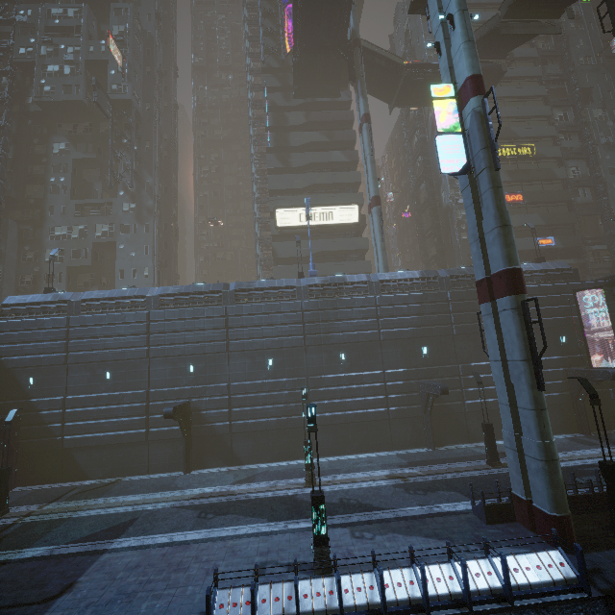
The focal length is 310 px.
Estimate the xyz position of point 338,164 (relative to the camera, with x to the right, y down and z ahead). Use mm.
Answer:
(4116, -18809, 40531)

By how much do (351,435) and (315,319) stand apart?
9.23 metres

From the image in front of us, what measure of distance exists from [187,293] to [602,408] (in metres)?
34.5

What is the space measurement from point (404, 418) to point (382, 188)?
172ft

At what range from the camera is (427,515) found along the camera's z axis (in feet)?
45.1

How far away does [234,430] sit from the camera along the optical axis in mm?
22781

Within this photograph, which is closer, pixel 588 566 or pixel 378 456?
pixel 588 566

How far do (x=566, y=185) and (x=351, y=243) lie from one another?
28921 millimetres

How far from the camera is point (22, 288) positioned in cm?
3750

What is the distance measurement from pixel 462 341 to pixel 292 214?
937 inches

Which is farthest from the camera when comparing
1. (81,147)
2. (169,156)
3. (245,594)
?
(169,156)

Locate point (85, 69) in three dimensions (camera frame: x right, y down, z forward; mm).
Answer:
(-29118, -31131, 40250)

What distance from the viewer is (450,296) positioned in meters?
25.3

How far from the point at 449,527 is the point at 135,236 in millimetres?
42937

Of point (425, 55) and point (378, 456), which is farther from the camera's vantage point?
point (425, 55)

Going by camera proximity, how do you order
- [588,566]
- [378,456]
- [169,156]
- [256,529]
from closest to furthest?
1. [588,566]
2. [256,529]
3. [378,456]
4. [169,156]

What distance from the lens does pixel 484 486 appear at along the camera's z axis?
1611 centimetres

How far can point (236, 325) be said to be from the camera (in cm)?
2409

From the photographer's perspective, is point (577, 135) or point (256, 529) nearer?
point (256, 529)

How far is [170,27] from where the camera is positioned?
52.6 m

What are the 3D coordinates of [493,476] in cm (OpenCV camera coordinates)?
(1048, 950, 1733)

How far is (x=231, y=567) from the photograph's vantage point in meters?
11.2

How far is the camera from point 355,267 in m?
37.5
